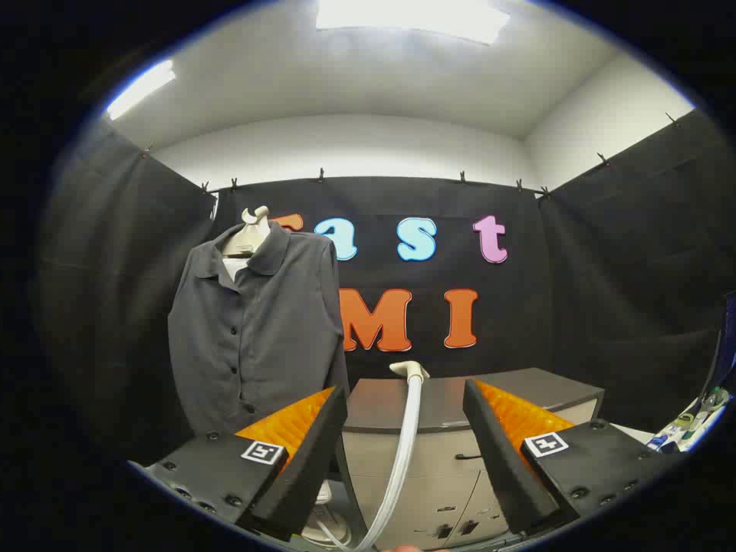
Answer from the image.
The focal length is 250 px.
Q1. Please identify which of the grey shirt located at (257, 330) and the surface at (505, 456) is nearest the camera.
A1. The surface at (505, 456)

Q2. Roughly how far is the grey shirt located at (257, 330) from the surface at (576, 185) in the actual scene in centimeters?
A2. 154.3cm

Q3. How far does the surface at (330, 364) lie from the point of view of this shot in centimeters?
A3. 45.6cm

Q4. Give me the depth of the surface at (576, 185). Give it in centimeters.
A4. 90.3cm

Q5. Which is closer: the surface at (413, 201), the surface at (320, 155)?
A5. The surface at (413, 201)

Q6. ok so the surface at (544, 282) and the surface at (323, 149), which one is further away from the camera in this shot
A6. The surface at (323, 149)

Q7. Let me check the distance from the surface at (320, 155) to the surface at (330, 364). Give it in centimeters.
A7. 199.5cm

